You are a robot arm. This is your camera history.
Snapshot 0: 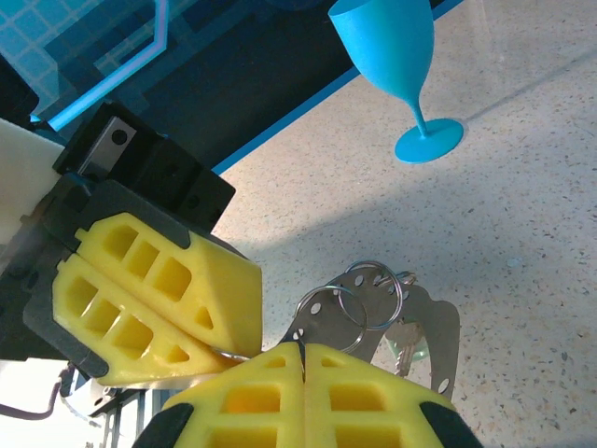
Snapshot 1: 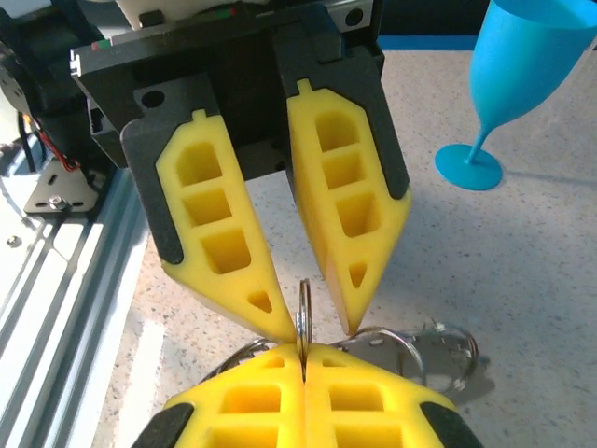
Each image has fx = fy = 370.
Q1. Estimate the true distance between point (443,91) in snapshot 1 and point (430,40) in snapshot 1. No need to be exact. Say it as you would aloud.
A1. Seventeen centimetres.

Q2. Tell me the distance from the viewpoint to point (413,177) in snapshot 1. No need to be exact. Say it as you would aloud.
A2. Forty centimetres.

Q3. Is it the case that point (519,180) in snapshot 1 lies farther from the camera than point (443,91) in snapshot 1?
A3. No.

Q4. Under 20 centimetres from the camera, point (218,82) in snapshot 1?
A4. Yes.

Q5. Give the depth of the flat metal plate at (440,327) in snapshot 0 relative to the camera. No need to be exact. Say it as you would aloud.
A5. Fourteen centimetres.

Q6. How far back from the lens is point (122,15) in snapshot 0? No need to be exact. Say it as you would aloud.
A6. Fifty-five centimetres.

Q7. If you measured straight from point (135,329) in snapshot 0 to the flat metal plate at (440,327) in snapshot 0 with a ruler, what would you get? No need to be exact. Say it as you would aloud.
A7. Eleven centimetres.

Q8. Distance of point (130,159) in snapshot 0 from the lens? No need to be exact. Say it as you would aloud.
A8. Fifteen centimetres.

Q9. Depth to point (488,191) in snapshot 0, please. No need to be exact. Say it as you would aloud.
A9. Thirty-two centimetres.

